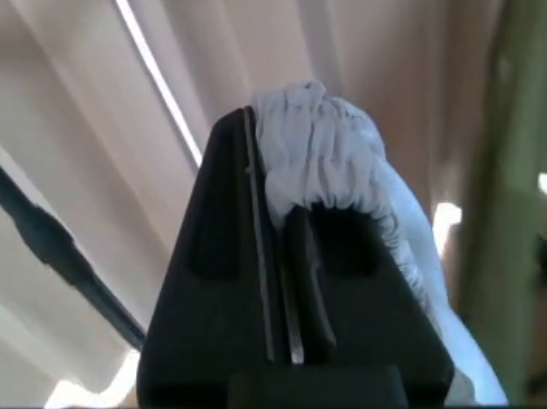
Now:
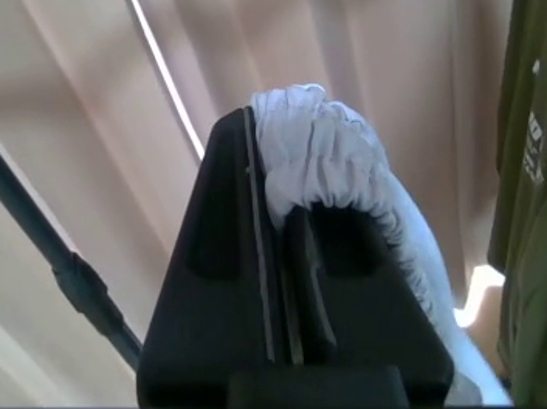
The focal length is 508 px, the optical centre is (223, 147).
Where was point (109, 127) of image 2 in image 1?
[72, 75]
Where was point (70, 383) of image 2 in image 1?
[47, 332]
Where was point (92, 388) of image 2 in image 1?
[69, 335]
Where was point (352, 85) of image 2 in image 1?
[324, 28]
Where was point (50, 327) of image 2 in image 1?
[23, 279]
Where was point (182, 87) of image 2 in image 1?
[147, 31]
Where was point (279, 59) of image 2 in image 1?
[248, 1]
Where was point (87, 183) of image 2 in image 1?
[52, 134]
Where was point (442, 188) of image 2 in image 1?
[412, 131]
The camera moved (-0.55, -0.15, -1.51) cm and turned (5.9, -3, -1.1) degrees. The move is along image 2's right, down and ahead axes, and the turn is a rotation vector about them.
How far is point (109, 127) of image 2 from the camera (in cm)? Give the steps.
In image 1: (72, 75)
Lens distortion: small
Without the rotation = (72, 75) rotated by (-5.9, 3, 1.1) degrees = (103, 126)
Parallax in x = 103 - 109 = -6 px, too small to triangulate
Depth by eye ≈ 72.1 cm
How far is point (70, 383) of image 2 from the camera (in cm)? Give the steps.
In image 1: (47, 332)
Lens distortion: small
Without the rotation = (47, 332) rotated by (-5.9, 3, 1.1) degrees = (65, 387)
Parallax in x = 65 - 70 = -5 px, too small to triangulate
Depth by eye ≈ 99.8 cm
